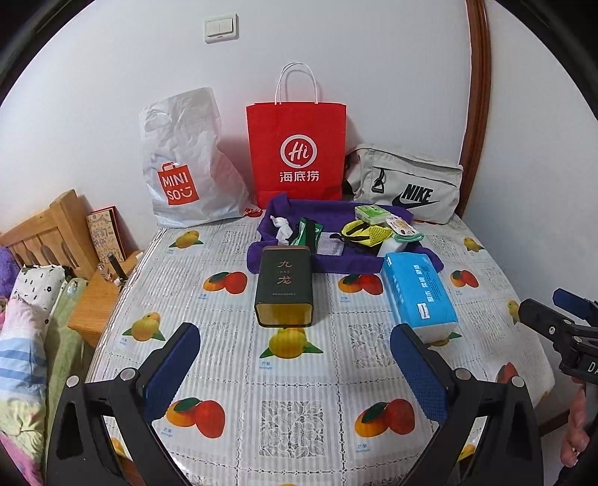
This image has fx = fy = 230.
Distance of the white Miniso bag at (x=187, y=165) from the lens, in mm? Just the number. 405
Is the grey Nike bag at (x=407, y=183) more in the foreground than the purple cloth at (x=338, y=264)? No
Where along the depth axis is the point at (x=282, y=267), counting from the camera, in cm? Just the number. 34.4
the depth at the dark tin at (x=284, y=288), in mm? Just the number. 315
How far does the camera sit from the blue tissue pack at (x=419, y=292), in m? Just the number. 0.308
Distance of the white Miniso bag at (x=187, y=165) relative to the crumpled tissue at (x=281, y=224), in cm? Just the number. 24.5
